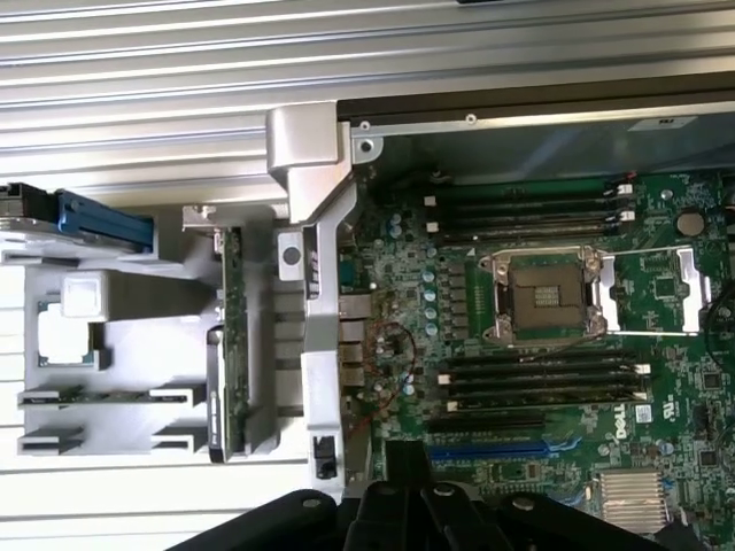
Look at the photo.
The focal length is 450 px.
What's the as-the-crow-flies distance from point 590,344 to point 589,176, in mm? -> ~131 mm
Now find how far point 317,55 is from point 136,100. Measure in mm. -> ~166 mm
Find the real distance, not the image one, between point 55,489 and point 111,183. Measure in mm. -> ~274 mm
